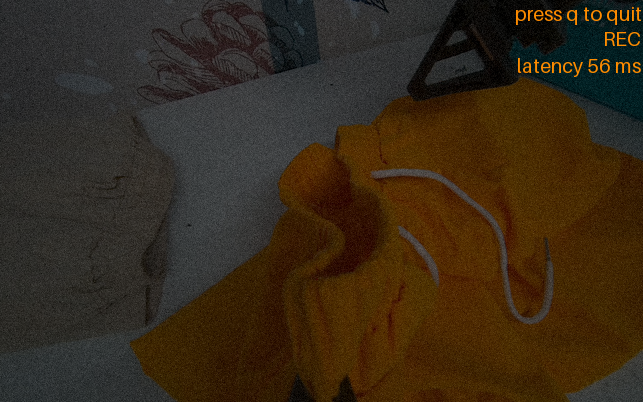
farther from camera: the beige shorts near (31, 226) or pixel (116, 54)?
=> Pixel (116, 54).
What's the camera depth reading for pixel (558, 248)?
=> 24.2 cm.
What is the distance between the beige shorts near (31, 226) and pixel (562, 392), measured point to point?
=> 40.3 cm.
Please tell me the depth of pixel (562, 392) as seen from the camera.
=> 17.8 cm.
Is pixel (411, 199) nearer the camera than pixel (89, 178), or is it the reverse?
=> Pixel (411, 199).
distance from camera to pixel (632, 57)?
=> 34.4 cm.
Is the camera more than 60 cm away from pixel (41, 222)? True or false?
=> False.
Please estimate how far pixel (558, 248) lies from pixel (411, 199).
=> 12.8 cm.
